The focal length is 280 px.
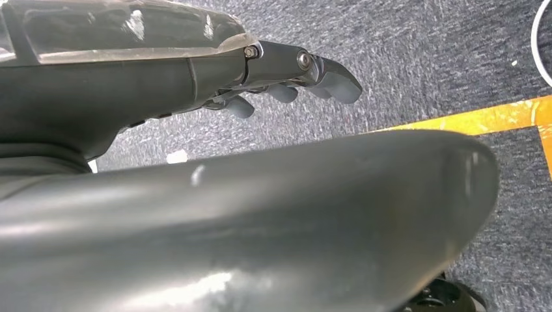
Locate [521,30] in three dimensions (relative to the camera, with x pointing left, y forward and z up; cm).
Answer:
(-45.8, 52.2, 23.2)

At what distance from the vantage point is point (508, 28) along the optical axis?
532 mm

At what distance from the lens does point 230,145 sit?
3.153 feet

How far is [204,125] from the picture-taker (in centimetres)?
103.0

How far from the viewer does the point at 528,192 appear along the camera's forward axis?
52.7cm

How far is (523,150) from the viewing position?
0.529 m

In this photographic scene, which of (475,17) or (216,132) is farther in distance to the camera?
(216,132)

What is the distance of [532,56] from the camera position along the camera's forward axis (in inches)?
20.28

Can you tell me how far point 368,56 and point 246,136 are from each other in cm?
43.9

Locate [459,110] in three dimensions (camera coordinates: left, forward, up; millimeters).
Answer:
(-384, 583, 92)

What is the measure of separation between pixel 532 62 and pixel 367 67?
0.307 meters

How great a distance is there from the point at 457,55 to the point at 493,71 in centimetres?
7.3

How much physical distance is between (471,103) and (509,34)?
139 millimetres

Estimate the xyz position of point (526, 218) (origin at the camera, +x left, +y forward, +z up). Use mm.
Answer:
(-479, 532, -123)

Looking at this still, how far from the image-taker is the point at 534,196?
1.716 feet

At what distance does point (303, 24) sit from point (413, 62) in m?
0.318

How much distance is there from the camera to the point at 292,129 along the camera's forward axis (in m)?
0.816

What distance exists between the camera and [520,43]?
523mm

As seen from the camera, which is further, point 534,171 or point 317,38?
point 317,38

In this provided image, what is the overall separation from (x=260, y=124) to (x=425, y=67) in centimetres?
47.2
